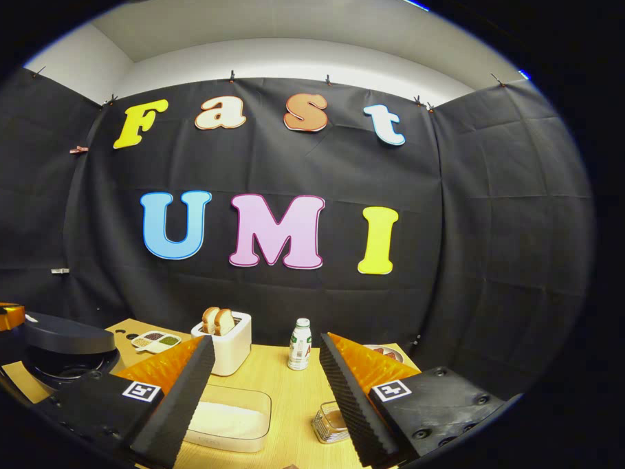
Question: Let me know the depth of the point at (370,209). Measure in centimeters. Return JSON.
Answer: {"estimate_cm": 93.0}

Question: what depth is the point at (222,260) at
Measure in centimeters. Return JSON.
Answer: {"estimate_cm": 81.8}

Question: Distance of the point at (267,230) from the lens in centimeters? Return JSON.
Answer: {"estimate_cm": 85.7}

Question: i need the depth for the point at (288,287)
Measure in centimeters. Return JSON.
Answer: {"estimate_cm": 85.9}

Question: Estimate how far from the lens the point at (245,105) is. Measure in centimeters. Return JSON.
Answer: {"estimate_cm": 87.0}

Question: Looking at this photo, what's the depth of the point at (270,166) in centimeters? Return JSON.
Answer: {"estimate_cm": 87.2}

